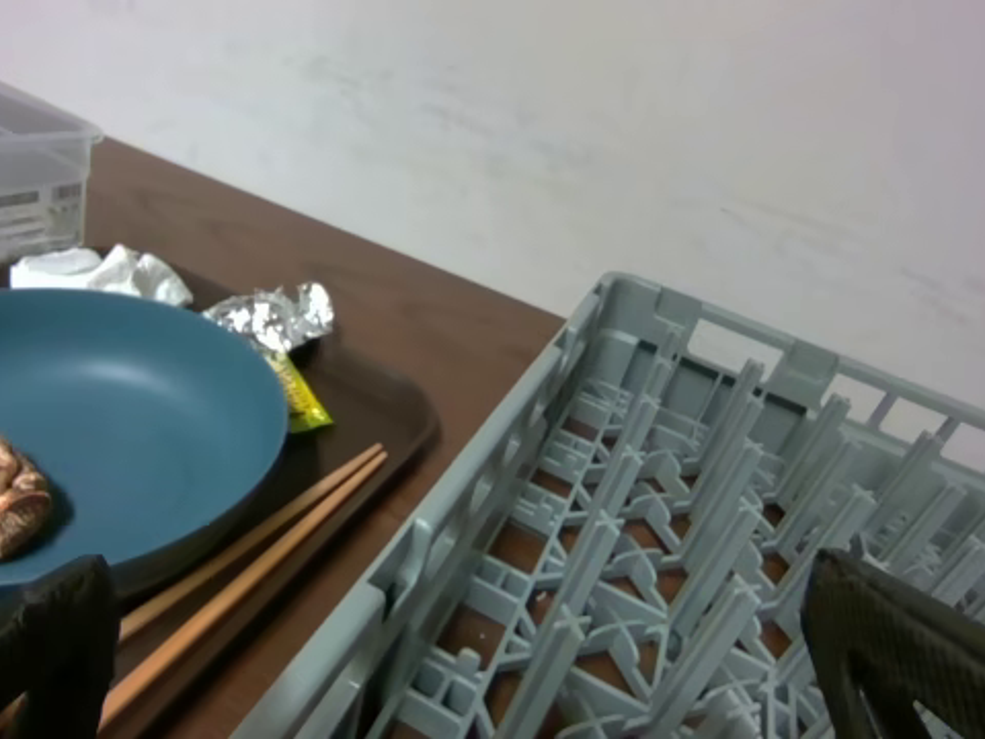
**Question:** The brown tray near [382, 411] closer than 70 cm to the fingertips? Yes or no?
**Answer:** Yes

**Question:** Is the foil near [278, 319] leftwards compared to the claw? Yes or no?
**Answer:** Yes

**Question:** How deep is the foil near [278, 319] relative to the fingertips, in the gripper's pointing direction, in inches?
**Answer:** Approximately 13.3 in

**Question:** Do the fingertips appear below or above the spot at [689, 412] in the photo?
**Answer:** Below

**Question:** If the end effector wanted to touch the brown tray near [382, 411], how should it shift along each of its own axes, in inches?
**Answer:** Left 2.1 in / down 5.1 in / forward 11.8 in

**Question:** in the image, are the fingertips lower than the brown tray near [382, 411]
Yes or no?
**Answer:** Yes

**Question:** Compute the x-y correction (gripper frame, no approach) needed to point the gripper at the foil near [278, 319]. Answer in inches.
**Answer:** Left 4.9 in / down 3.3 in

